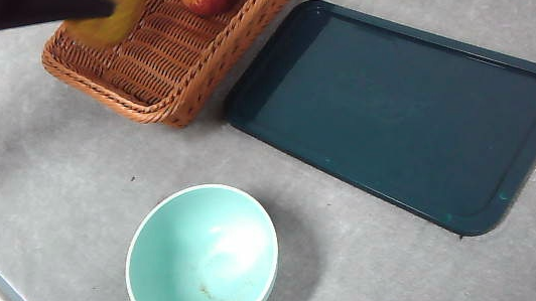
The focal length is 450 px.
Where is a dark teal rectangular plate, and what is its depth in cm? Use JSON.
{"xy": [399, 113], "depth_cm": 39.5}
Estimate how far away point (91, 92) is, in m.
0.43
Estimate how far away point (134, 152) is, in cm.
46.6
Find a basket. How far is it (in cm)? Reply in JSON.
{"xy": [166, 52], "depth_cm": 49.6}
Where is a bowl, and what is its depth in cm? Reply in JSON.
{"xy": [201, 262], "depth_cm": 39.4}
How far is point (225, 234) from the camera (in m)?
0.40
